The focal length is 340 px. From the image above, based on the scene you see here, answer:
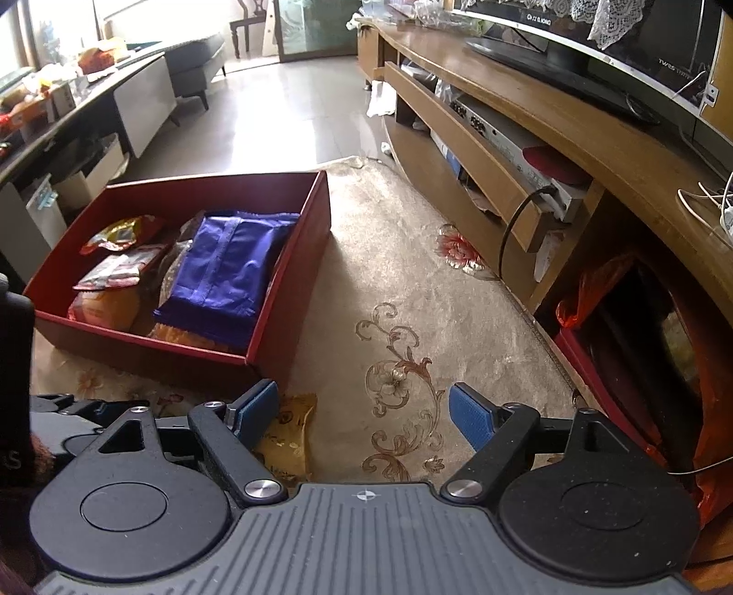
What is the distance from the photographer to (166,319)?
19.4 centimetres

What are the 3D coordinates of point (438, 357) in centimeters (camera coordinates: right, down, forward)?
(5.3, 3.5, 24.2)

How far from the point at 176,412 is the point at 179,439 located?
167mm

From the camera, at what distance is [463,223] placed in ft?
1.861

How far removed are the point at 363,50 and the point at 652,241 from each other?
139.7 cm

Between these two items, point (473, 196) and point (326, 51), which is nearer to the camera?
point (473, 196)

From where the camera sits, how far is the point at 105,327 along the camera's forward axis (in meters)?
0.221

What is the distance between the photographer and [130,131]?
0.795 metres

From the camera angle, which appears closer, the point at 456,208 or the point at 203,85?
the point at 456,208

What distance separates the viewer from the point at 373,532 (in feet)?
0.151

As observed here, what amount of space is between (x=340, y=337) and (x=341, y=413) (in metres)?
0.059

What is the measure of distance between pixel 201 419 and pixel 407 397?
0.163m

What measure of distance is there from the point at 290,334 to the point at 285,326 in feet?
0.042

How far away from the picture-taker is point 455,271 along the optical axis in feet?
0.945

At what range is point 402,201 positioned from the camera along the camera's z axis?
34.6 cm

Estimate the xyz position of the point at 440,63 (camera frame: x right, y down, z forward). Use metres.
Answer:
(0.113, -0.369, 0.407)

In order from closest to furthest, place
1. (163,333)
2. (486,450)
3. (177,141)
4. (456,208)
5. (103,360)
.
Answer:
(486,450) → (163,333) → (103,360) → (456,208) → (177,141)

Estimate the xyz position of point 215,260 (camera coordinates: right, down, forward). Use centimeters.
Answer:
(-9.8, -3.2, 20.7)

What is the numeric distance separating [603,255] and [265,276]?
13.53 inches

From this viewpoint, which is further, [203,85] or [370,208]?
[203,85]

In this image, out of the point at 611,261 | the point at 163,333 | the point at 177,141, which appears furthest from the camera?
the point at 177,141

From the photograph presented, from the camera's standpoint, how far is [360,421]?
8.49 inches

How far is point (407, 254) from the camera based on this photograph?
0.986 ft
